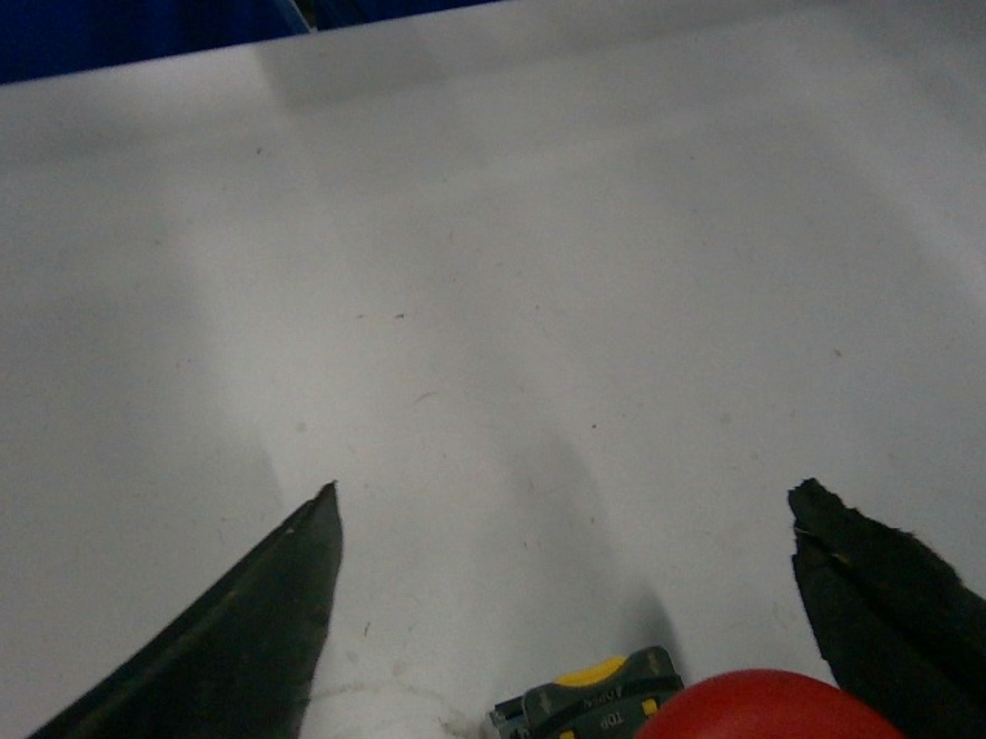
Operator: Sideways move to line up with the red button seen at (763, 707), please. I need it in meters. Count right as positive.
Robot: 0.017
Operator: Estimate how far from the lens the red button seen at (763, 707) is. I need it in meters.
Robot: 0.063
